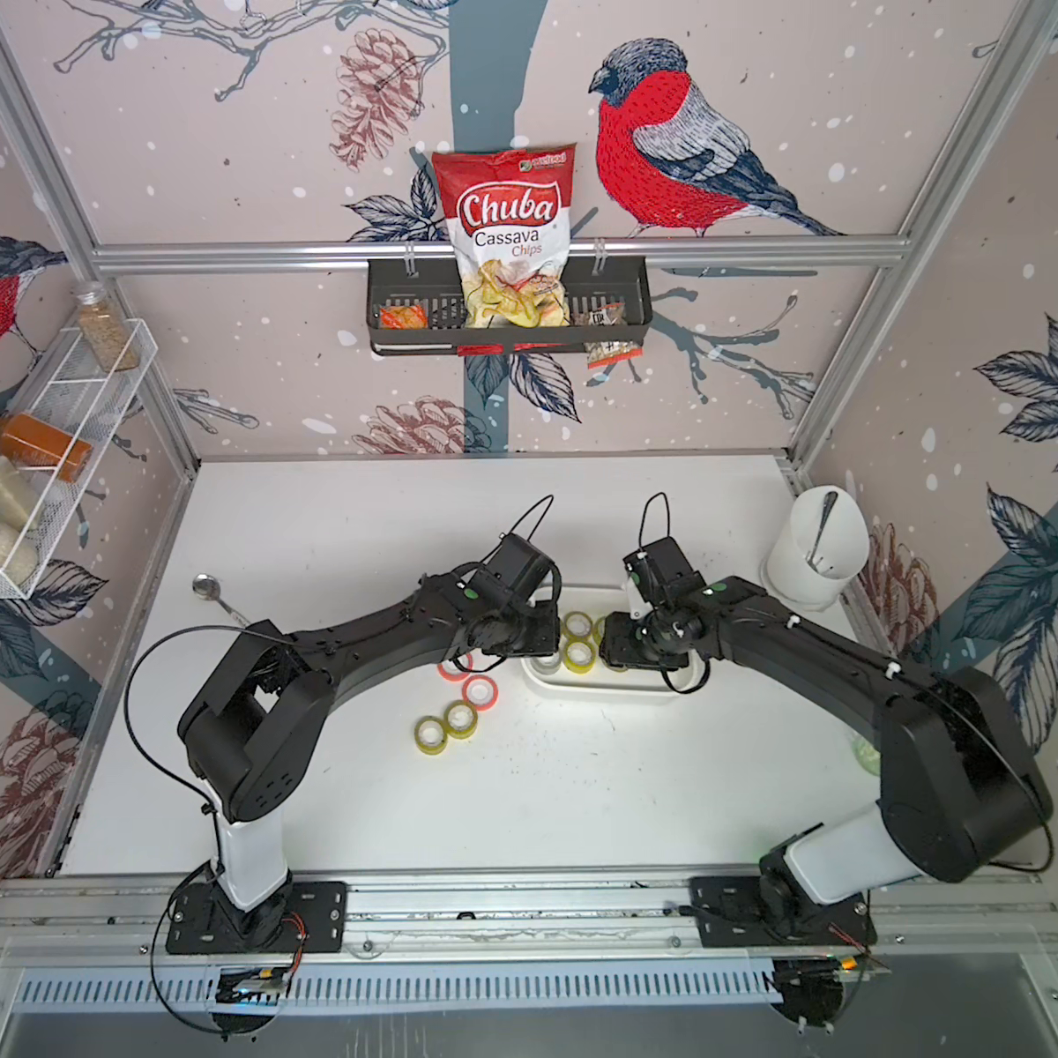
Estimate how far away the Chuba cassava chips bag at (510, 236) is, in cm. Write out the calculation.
Physical span: about 15.9 cm
Edges: (450, 236), (569, 236)
Apparent span = 569 - 450 = 119 px
Focal length: about 640 px
Depth = focal length * physical span / apparent span = 640 * 15.9 / 119 = 85.5 cm
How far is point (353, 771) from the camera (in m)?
0.860
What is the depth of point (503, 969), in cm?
71.9
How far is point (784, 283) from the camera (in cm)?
103.2
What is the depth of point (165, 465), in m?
1.226
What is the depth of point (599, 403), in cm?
121.1
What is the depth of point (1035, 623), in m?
0.767
